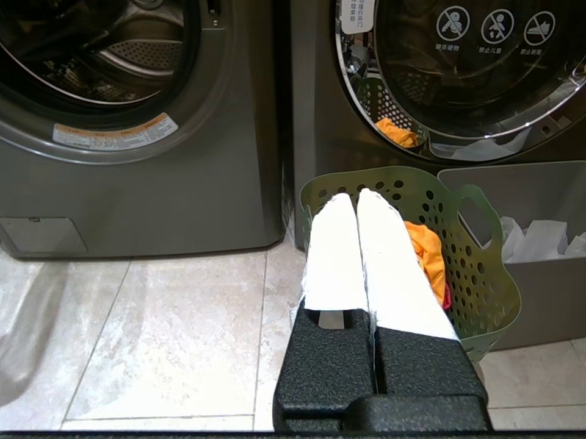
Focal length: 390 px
<question>Distance of the spot at pixel (506,364) from the lens?
a: 777 millimetres b: 1599 millimetres c: 3290 millimetres d: 378 millimetres</question>
<answer>a</answer>
<question>Pick the farther one: the spot at pixel (193,126) or the spot at pixel (270,264).
a: the spot at pixel (270,264) b: the spot at pixel (193,126)</question>
<answer>a</answer>
<question>Distance of the spot at pixel (436,53) from the lens?
a: 672 millimetres b: 1582 millimetres c: 438 millimetres d: 1031 millimetres</question>
<answer>a</answer>
<question>Guess how far the spot at pixel (342,173) is from the lens.
a: 753 millimetres b: 371 millimetres c: 1527 millimetres</question>
<answer>a</answer>
<question>Could you estimate how far the spot at pixel (5,171) is from the camera?
a: 1431 millimetres b: 837 millimetres</question>
<answer>b</answer>
<question>How far is the spot at pixel (270,264) away from the spot at pixel (193,126)?
a: 936 millimetres b: 1456 millimetres c: 386 millimetres d: 601 millimetres</question>
<answer>c</answer>
<question>I'd like to know the distance between the spot at pixel (505,380) and the spot at pixel (506,364).
a: 39 millimetres b: 5 millimetres c: 9 millimetres d: 19 millimetres</question>
<answer>a</answer>
